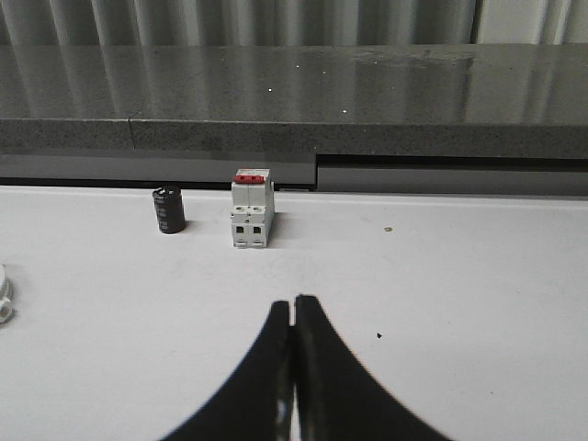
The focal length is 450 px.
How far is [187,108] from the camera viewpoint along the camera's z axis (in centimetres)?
58.1

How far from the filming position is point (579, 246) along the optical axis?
46.6cm

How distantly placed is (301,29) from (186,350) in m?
0.87

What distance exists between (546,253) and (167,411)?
0.38 meters

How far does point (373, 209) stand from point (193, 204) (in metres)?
0.22

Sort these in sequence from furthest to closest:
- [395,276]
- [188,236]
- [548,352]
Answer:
[188,236] → [395,276] → [548,352]

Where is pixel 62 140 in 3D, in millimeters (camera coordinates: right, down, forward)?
(-285, -87, 568)

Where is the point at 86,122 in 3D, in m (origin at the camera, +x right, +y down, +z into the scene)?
(-0.246, -0.105, 0.550)

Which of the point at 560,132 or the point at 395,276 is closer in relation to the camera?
the point at 395,276

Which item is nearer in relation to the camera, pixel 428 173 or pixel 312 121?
pixel 312 121

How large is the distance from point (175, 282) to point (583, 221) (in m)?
0.45

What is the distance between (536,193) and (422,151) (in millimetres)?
161

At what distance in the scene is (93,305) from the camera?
40.0 cm

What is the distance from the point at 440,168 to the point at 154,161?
0.36m

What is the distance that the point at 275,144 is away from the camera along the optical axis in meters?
0.54

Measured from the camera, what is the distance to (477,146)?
51.9 centimetres

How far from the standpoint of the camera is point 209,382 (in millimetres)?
324

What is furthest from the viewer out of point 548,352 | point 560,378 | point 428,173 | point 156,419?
point 428,173

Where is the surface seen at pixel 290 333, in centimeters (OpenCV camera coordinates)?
(0.0, 2.6, 9.4)

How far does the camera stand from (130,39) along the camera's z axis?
3.638 ft

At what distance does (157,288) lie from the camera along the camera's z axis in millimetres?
420

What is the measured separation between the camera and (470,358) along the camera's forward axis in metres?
0.34

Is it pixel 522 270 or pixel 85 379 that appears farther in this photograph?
pixel 522 270
